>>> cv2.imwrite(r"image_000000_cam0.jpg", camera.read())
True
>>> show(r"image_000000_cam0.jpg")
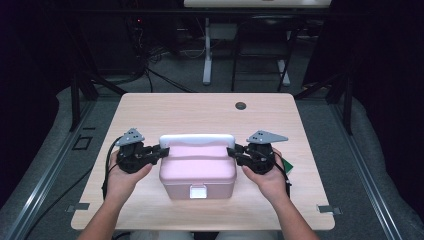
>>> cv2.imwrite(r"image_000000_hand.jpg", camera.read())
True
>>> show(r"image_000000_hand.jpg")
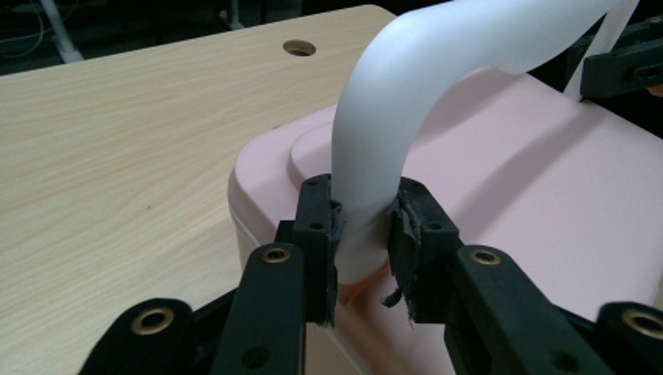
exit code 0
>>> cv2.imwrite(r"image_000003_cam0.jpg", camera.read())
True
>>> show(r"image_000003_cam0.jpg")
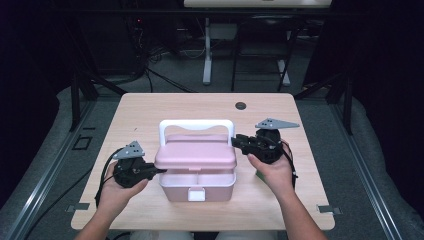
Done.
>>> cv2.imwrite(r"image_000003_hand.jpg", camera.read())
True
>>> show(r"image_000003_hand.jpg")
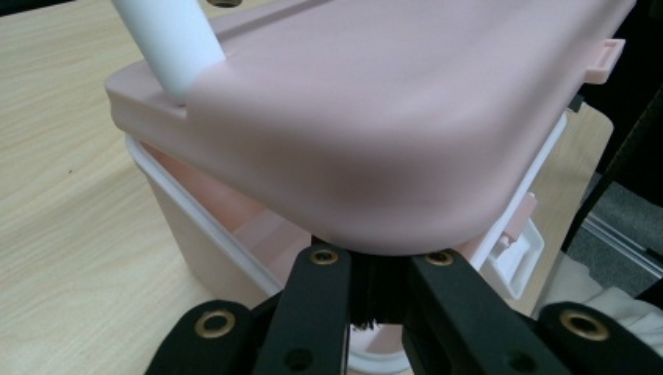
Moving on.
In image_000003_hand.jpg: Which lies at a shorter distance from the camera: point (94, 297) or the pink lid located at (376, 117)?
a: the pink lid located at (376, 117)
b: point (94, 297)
a
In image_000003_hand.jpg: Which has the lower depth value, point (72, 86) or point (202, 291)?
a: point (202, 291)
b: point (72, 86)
a
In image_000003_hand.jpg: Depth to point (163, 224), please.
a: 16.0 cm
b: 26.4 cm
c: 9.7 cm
b
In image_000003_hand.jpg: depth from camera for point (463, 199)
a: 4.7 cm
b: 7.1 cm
b
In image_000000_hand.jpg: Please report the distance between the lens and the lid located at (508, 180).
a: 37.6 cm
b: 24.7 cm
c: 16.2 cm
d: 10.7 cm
c
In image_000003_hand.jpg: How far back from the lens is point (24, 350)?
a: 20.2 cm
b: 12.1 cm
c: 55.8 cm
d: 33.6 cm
a
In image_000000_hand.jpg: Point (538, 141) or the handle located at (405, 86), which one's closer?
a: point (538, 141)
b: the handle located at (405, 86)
b
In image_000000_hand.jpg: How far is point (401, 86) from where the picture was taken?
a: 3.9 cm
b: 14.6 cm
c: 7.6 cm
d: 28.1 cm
c
